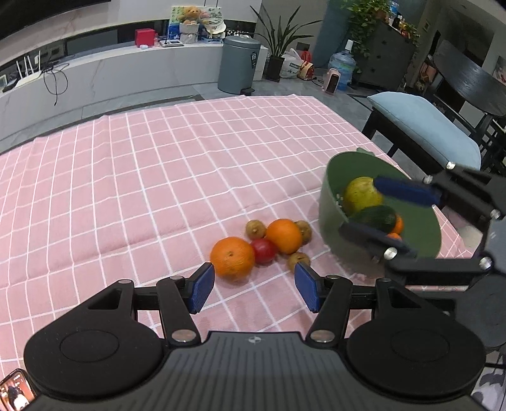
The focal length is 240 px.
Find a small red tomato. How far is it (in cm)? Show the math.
Pixel: (264, 248)
Edges: (261, 238), (268, 262)
Size in pixels = √((268 - 261)² + (262 - 238)²) = 25 px
Actual size ≈ 2.8 cm
Depth = focal length · actual size / size in pixels = 240 · 2.8 / 25 = 26.9 cm
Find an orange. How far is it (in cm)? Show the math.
Pixel: (283, 231)
Edges: (272, 222), (298, 248)
Size in pixels = √((298 - 272)² + (248 - 222)²) = 37 px
Actual size ≈ 4.2 cm
Depth = focal length · actual size / size in pixels = 240 · 4.2 / 37 = 27.2 cm
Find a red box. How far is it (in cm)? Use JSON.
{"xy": [145, 36], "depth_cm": 114.1}
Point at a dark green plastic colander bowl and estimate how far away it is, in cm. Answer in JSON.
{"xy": [422, 231], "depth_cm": 28.5}
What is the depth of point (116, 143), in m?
0.355
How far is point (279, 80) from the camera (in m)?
1.847
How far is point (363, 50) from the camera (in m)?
1.951
